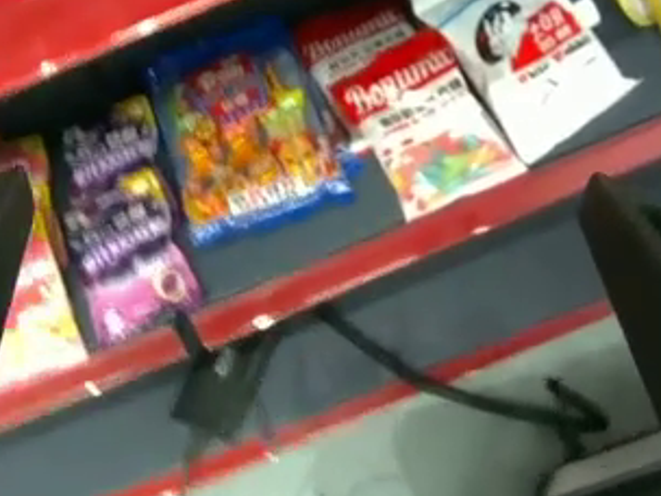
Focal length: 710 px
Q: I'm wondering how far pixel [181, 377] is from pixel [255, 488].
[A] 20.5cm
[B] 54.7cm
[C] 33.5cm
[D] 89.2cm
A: A
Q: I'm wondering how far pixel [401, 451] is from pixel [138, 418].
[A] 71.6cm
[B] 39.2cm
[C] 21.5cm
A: B
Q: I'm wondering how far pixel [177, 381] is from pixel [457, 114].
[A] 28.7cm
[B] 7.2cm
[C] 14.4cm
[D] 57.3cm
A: D
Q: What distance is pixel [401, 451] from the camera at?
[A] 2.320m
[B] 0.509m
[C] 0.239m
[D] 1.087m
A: D
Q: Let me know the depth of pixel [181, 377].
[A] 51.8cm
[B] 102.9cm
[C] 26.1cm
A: B
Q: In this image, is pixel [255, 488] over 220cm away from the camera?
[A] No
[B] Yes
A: A
